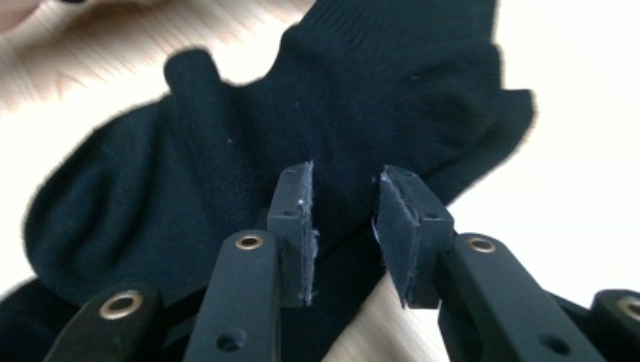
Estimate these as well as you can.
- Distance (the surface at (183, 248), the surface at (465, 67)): 13 cm.
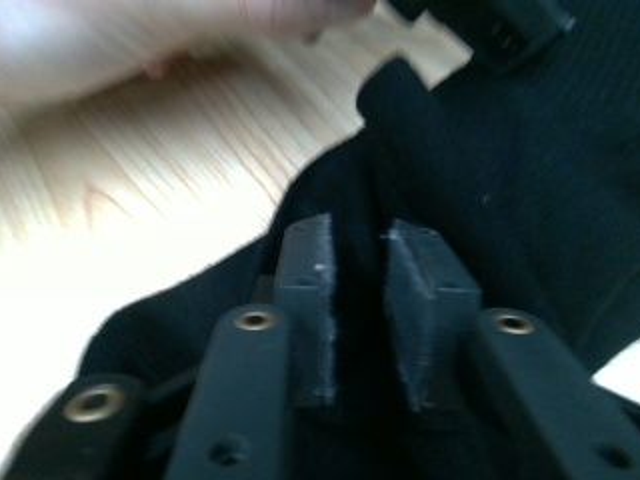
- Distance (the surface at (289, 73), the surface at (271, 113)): 2 cm.
